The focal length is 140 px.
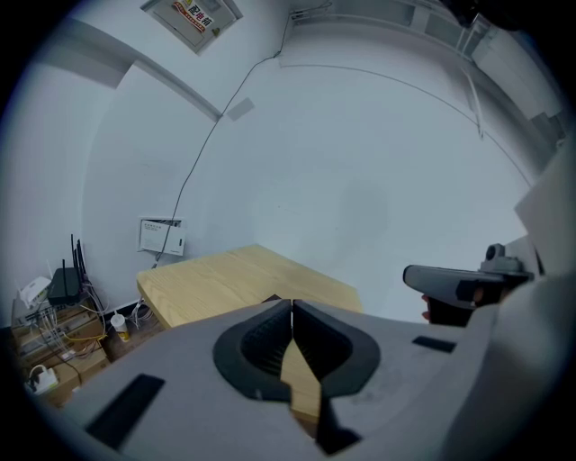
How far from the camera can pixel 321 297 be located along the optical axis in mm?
453

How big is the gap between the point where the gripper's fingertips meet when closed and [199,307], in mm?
256

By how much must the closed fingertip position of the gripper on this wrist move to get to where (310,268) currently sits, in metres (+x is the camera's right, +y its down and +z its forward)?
(0.100, 0.150, 0.584)

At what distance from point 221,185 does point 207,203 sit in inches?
6.92

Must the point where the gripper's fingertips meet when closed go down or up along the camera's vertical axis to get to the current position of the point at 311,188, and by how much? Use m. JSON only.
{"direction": "up", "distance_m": 0.270}

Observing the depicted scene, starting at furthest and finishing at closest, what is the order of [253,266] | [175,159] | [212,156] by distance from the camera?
1. [212,156]
2. [175,159]
3. [253,266]

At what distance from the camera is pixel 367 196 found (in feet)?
1.990

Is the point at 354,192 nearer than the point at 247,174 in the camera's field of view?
Yes

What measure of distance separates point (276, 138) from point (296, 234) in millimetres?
586

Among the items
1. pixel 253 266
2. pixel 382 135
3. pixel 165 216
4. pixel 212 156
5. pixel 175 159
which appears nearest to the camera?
pixel 253 266

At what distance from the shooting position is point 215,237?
866 mm

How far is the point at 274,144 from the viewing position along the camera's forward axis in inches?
28.60

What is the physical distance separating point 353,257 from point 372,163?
490 millimetres

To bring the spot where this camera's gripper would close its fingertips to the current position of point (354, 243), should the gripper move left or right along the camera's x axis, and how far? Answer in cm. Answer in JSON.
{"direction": "right", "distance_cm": 31.3}

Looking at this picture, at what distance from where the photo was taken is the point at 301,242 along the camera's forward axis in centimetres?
70.7

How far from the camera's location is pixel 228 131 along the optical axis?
0.813 m

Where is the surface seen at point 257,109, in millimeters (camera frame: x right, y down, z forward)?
(-221, -845, 749)

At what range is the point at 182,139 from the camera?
59.3cm

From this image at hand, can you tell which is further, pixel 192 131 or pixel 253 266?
pixel 192 131

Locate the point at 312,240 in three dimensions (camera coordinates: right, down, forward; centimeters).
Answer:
(12.0, 5.5, 69.1)

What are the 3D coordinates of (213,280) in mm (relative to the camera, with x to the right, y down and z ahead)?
(-208, 138, 332)

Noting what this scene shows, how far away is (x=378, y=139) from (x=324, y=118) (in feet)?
1.063

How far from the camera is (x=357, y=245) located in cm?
63.0

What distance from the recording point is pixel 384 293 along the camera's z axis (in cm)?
59.5

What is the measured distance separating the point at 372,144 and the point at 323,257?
0.653 meters

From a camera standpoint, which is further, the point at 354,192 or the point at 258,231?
the point at 258,231

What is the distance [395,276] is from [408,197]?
0.411 m
